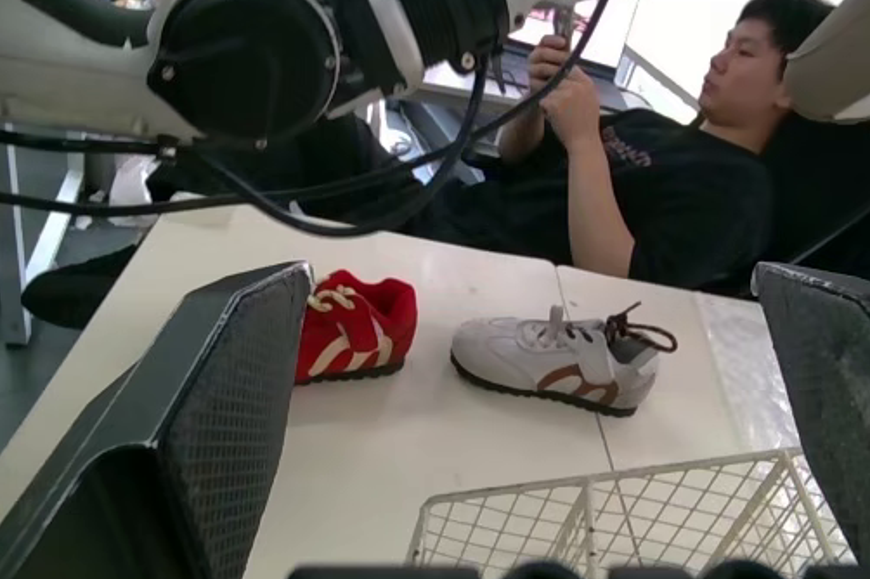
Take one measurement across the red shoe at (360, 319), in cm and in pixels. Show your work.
Physical span ≈ 7.2 cm
Edge pixels: (351, 378), (366, 284)
Span in pixels = √((366 − 351)² + (378 − 284)²) = 95 px
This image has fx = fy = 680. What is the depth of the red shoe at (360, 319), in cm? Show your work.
Distance from the camera = focal length × physical span / span in pixels = 680 × 7.2 / 95 = 51.5 cm
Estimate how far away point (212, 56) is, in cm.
24.7
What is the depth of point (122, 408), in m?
0.063
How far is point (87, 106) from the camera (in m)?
0.270
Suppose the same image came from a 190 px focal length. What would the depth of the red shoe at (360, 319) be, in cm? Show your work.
Distance from the camera = focal length × physical span / span in pixels = 190 × 7.2 / 95 = 14.4 cm
